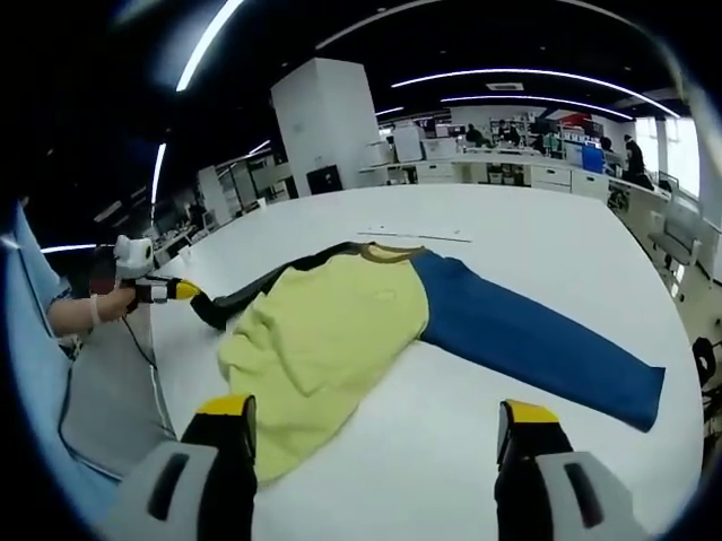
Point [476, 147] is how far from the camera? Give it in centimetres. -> 427.0 centimetres
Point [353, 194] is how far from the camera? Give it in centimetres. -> 115.2 centimetres
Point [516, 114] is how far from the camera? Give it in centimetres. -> 403.7 centimetres
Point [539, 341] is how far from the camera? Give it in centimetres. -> 19.4 centimetres
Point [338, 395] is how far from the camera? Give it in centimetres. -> 20.2 centimetres
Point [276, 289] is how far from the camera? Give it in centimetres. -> 38.9 centimetres
